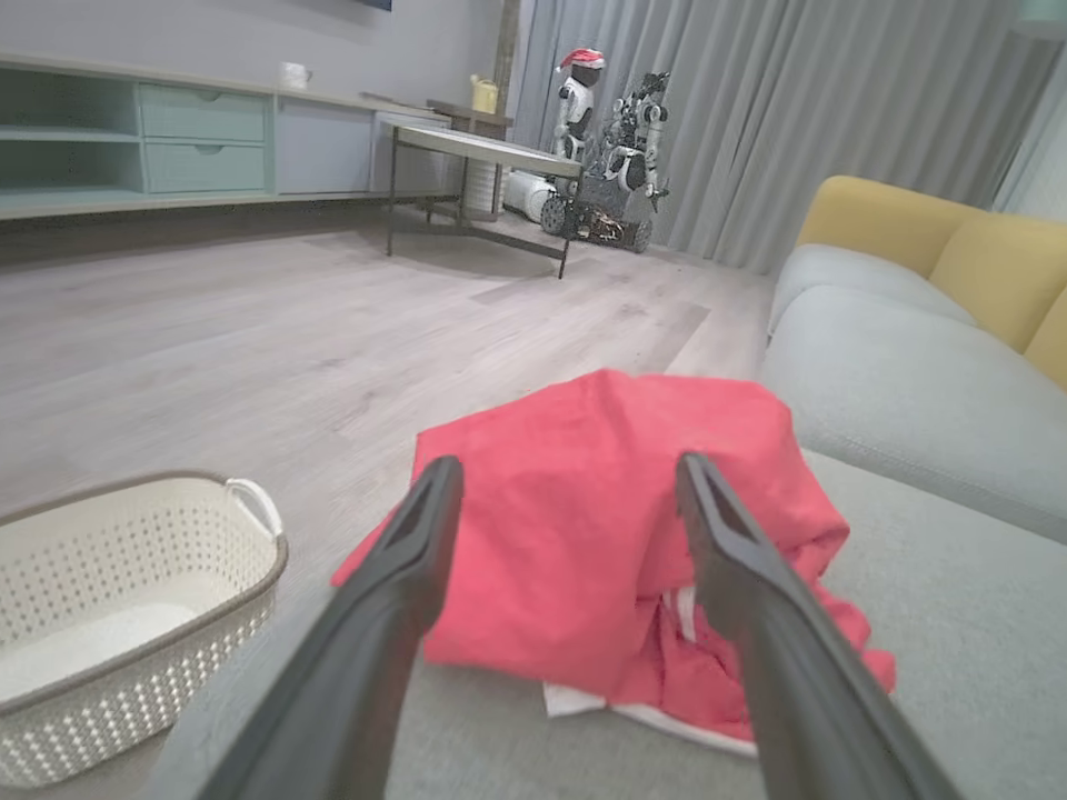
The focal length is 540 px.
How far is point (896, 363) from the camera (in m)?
0.854
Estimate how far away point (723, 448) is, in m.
0.229
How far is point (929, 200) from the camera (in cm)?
246.5
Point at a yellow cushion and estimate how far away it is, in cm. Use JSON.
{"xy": [1013, 257], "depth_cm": 164.2}
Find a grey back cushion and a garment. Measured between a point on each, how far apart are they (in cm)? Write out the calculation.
Grey back cushion: pixel (918, 401), depth ≈ 71.7 cm
Garment: pixel (572, 565), depth ≈ 22.5 cm
Difference across the image ≈ 47.8 cm
Depth difference = 71.7 − 22.5 = 49.2 cm
Total distance = √(difference across the image² + depth difference²) = √(47.8² + 49.2²) = 68.6 cm
